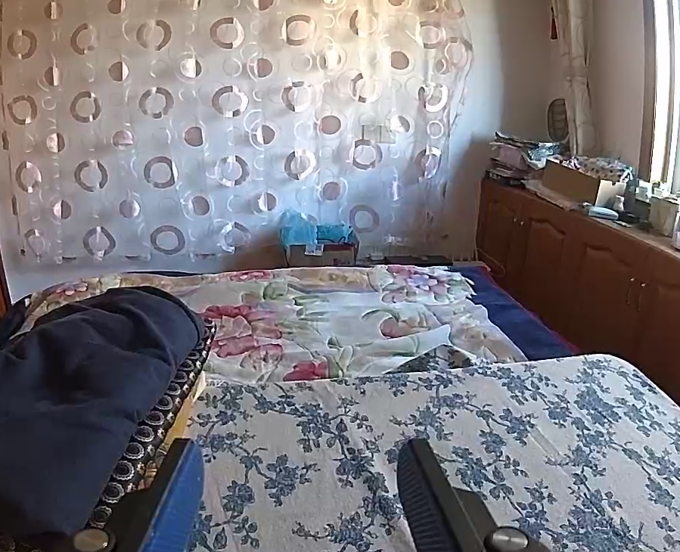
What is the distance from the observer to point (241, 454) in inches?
14.02

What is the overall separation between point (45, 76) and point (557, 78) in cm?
248.1

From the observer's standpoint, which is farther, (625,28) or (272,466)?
(625,28)

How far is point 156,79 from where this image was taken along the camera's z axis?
5.884 feet

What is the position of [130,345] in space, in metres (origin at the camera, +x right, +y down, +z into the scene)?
(-0.170, 0.054, 0.349)

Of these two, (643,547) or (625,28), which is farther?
(625,28)

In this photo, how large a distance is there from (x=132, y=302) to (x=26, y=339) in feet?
0.355

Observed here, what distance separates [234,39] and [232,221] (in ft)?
2.780

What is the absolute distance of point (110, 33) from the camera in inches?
65.48

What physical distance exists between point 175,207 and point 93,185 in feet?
1.327

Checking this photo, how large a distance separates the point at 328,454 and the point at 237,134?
6.070 ft

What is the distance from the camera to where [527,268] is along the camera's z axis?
6.676 feet

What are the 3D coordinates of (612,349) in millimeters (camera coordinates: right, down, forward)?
(1023, 243, 1511)

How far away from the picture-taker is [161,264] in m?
2.076

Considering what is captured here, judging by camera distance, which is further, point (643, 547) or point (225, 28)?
point (225, 28)

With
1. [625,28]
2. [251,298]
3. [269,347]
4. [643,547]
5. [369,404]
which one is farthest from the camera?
[625,28]

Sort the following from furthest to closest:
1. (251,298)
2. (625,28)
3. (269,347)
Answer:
(625,28) > (251,298) > (269,347)

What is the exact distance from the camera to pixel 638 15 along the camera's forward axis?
152.4 centimetres

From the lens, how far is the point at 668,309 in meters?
1.248

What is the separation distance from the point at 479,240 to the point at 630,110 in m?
1.072

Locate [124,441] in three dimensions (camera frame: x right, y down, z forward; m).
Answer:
(-0.130, 0.098, 0.246)

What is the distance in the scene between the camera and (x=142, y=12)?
5.478ft

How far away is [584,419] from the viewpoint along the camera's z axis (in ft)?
1.339
